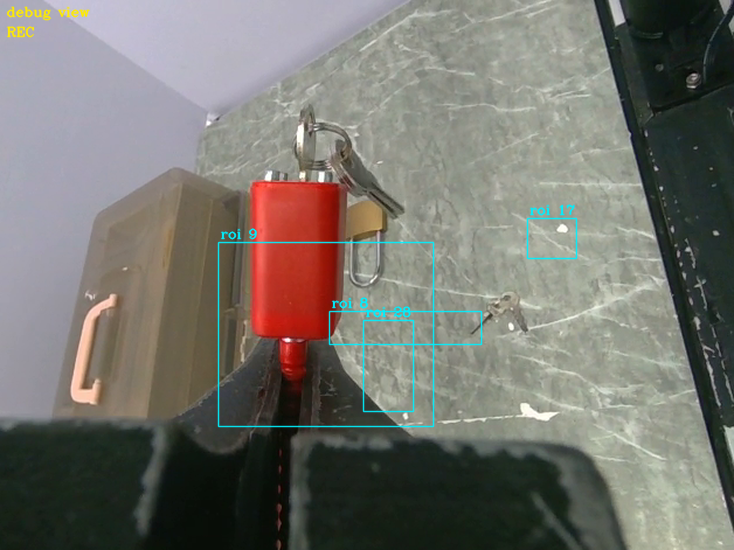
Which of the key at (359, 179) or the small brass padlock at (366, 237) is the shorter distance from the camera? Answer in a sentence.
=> Between the key at (359, 179) and the small brass padlock at (366, 237), the one more in the foreground is the key.
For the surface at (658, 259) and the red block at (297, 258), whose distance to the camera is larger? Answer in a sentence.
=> For the surface at (658, 259) versus the red block at (297, 258), the deeper object is the surface at (658, 259).
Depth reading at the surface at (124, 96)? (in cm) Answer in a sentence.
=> Measured from the camera, the surface at (124, 96) is 86.2 cm away.
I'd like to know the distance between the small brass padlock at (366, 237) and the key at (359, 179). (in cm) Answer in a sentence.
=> The distance of the small brass padlock at (366, 237) from the key at (359, 179) is about 52.7 cm.
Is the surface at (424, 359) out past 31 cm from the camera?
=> yes
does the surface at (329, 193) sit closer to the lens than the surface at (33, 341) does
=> yes
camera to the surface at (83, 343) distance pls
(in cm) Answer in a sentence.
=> The image puts the surface at (83, 343) at a depth of 55.1 cm.
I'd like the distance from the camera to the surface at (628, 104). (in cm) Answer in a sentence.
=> The surface at (628, 104) has a depth from the camera of 50.7 cm.
